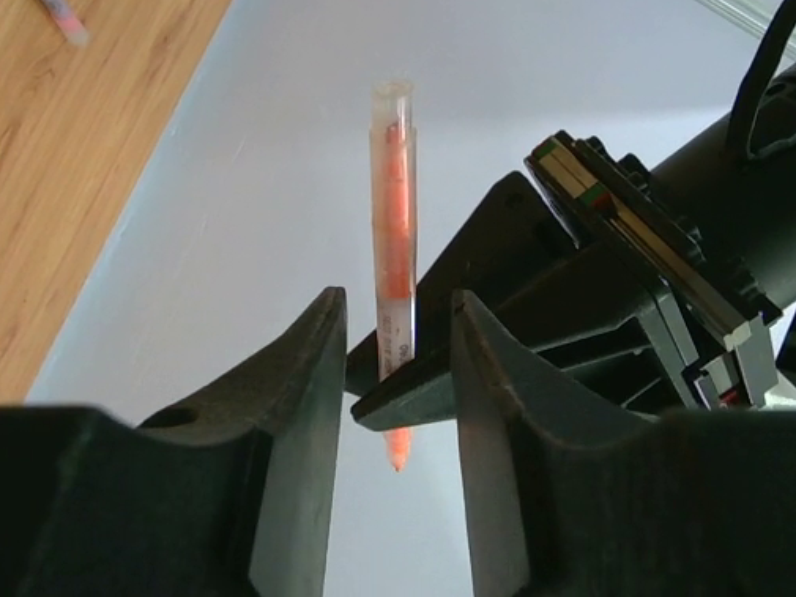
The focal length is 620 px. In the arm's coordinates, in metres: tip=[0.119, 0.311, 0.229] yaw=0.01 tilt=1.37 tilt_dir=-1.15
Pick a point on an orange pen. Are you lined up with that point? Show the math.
Orange pen: at (393, 131)
Going straight down, the gripper lands at: (377, 299)
Error right in the picture ≈ 0.041 m
Error up in the picture ≈ 0.009 m
Picture right, in the arm's axes = (cos(yaw), sin(yaw)) = (cos(0.01), sin(0.01)) = (1.000, 0.010)
Picture up, in the arm's axes = (-sin(yaw), cos(yaw)) = (-0.010, 1.000)
Move = error right × picture right + error up × picture up = 0.041 × (1.000, 0.010) + 0.009 × (-0.010, 1.000) = (0.041, 0.009) m
New position = tip + move = (0.119, 0.311) + (0.041, 0.009) = (0.160, 0.320) m
Distance to move = √(0.041² + 0.009²) = 0.042 m
Lined up (within 0.02 m)? 0.042 ≥ 0.02, so no
